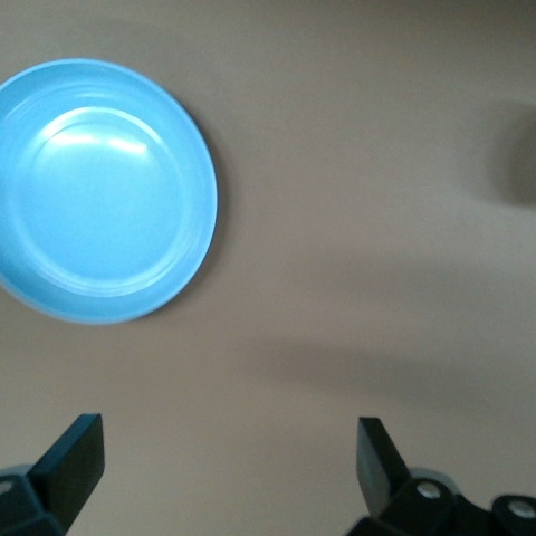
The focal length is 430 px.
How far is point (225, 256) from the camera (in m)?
0.36
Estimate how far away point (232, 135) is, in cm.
34.2
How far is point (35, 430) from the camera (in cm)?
39.3
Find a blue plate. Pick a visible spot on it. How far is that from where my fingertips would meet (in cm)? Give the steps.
Where the fingertips would meet: at (234, 427), depth ≈ 16.4 cm
Blue plate: at (87, 194), depth ≈ 34.4 cm
Forward = object depth − fingertip depth = 34.4 − 16.4 = 18.0 cm
Right of the fingertips ≈ -12.9 cm
Down from the fingertips ≈ -12.0 cm
Total distance = √(forward² + right² + down²) = √(18.0² + (-12.9)² + (-12.0)²) = 25.2 cm
